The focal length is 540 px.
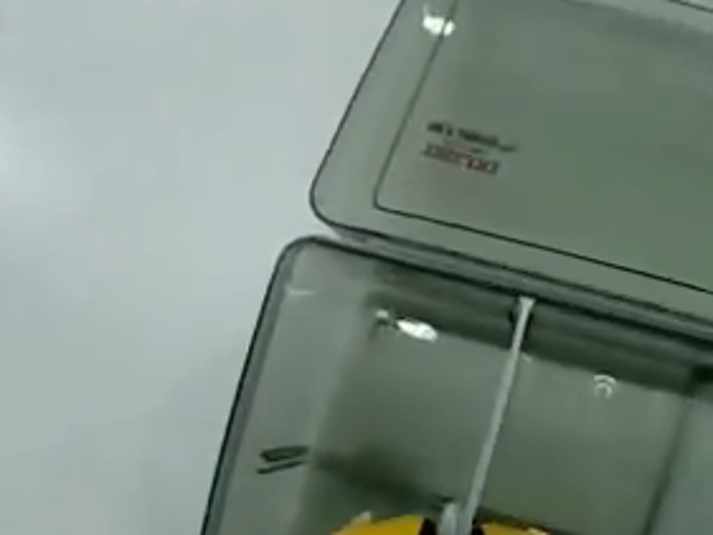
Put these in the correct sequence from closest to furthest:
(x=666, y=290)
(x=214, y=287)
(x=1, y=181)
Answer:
(x=666, y=290)
(x=214, y=287)
(x=1, y=181)

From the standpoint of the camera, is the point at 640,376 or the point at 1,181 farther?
the point at 1,181

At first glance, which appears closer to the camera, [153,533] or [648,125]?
[648,125]

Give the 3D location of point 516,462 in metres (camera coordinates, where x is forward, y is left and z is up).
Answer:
(0.135, -0.042, -0.054)

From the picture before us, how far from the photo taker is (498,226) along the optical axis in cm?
12.4

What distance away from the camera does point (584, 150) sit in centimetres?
12.4

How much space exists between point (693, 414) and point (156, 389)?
174 millimetres

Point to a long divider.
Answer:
[503, 401]

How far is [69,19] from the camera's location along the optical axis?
0.878 ft

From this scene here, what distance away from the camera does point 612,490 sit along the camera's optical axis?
0.124 meters

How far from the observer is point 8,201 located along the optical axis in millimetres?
242

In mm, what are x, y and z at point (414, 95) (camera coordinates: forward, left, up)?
(142, -15, 48)

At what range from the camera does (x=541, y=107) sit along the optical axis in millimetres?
130

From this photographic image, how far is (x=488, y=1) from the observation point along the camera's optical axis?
0.144 meters

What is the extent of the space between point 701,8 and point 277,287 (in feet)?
0.470

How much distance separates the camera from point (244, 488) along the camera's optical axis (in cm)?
12.1

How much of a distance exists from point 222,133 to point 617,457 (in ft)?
0.571

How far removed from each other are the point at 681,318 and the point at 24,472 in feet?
0.852

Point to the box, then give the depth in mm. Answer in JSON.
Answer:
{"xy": [255, 447], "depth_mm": 122}
